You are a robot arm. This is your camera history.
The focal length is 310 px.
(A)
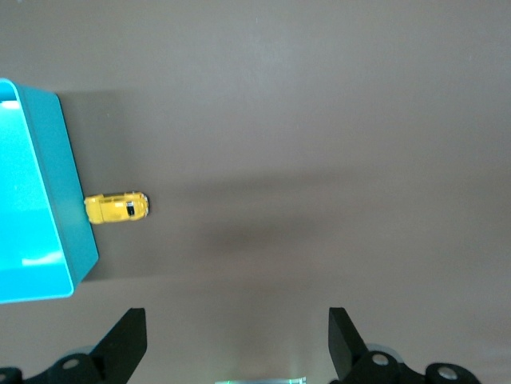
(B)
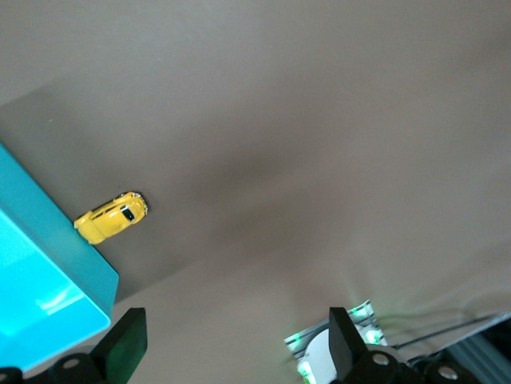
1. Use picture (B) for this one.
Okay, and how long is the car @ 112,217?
I make the car @ 112,217 about 11.0 cm.
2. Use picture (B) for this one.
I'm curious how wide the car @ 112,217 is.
4.6 cm
